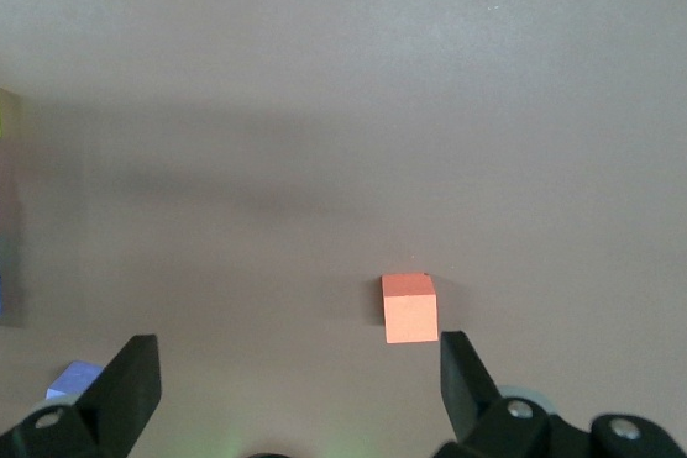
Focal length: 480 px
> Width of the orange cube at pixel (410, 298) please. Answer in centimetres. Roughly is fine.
6
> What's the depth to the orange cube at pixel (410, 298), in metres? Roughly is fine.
0.55
